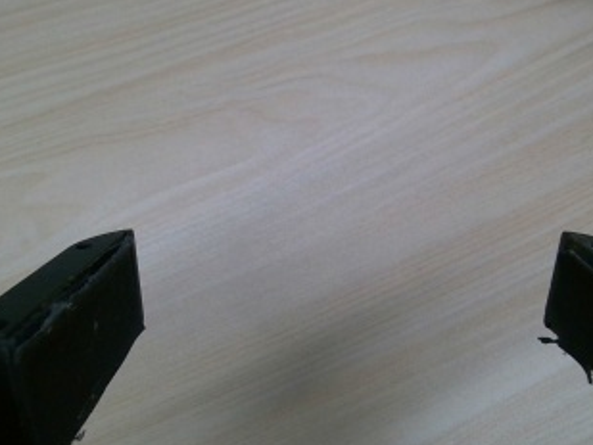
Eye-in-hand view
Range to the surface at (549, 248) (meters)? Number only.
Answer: 0.160
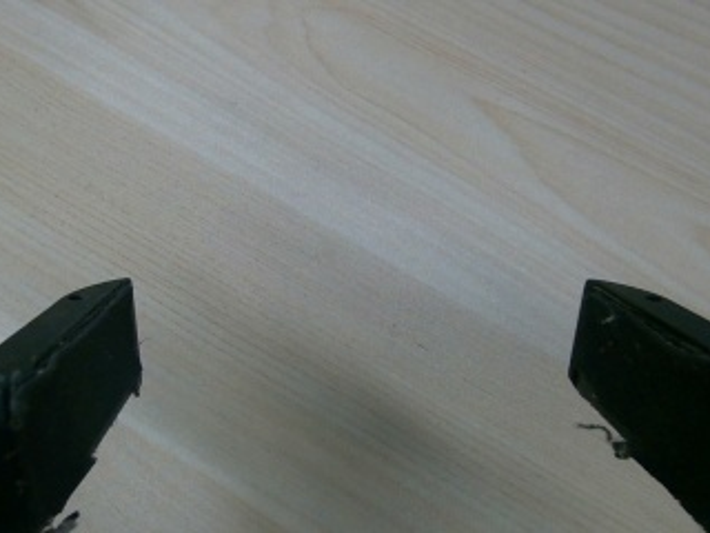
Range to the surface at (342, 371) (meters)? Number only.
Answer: 0.144
